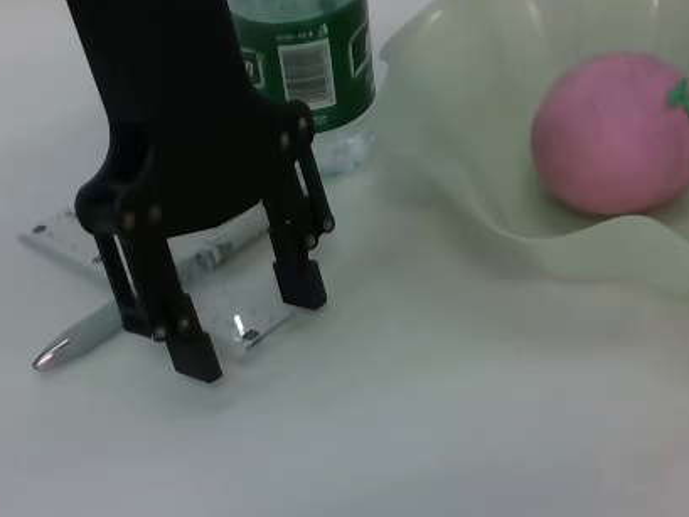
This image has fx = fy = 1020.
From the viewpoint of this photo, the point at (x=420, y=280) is 0.405 m away.
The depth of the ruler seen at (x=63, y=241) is 0.446 m.
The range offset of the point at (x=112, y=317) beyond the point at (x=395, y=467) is 0.061 m.
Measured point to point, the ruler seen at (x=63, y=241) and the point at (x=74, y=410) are 0.102 m apart.
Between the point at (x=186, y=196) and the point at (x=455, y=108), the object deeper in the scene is the point at (x=455, y=108).
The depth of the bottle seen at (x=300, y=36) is 0.413 m.
